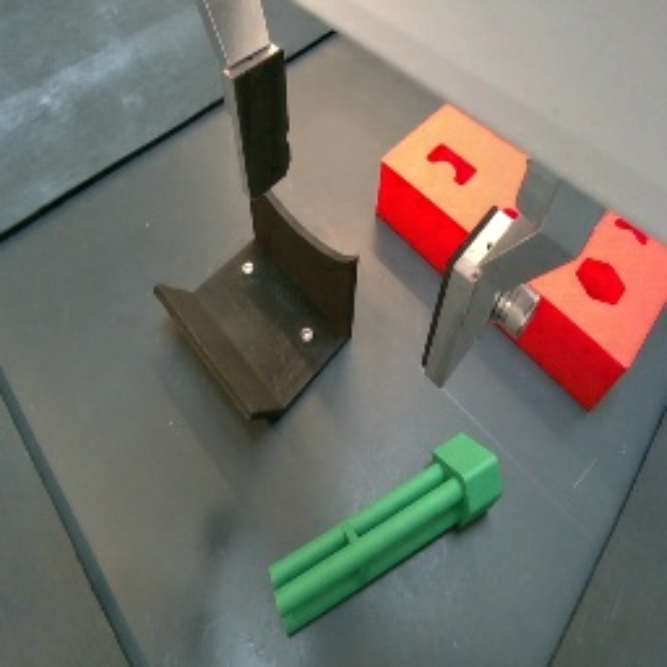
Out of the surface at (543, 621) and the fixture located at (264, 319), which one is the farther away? The fixture located at (264, 319).
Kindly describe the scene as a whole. Two gripper fingers extend over a dark grey work surface. A black cradle-like holder fastened with two screws stands near the centre, and a red block with shaped openings lies partly hidden behind one finger. A green part with long parallel rods and a blocky end rests in the foreground.
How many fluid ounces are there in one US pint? There are 16 US fluid ounces in one US pint.
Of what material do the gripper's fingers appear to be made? They appear to be made mainly of metal, with dark pads.
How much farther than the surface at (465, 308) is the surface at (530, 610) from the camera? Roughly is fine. 6 inches.
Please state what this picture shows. The picture shows a robotic gripper above a dark surface on which a green part, a red block with shaped openings and a black curved holder are placed.
